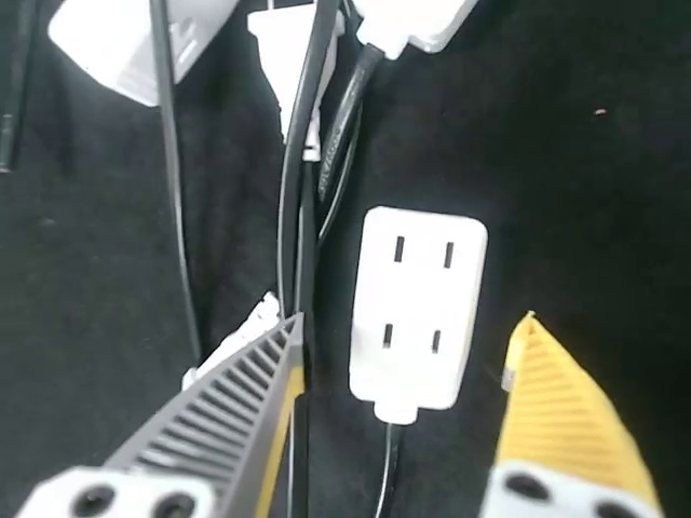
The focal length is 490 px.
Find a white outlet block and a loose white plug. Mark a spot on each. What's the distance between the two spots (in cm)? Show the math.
White outlet block: pixel (419, 314), depth ≈ 12.0 cm
Loose white plug: pixel (282, 55), depth ≈ 12.7 cm
Offset in the image plane ≈ 7.4 cm
Depth offset = 12.7 - 12.0 = 0.7 cm
Total distance = √(offset in the image plane² + depth offset²) = √(7.4² + 0.7²) = 7.4 cm
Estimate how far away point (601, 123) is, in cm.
12.8
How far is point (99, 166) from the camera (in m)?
0.15
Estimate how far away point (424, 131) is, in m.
0.13
